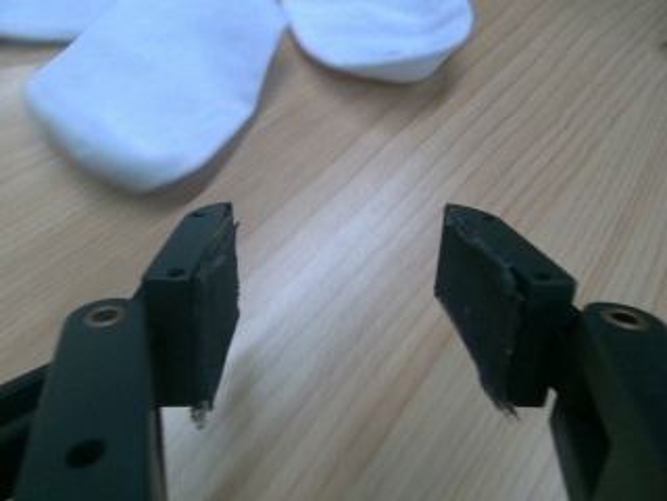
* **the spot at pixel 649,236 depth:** 18.2 centimetres
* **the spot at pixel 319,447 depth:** 12.9 centimetres
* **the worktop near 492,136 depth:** 19.7 centimetres
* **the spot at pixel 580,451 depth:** 7.1 centimetres
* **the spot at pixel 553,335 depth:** 8.0 centimetres
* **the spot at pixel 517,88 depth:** 21.4 centimetres
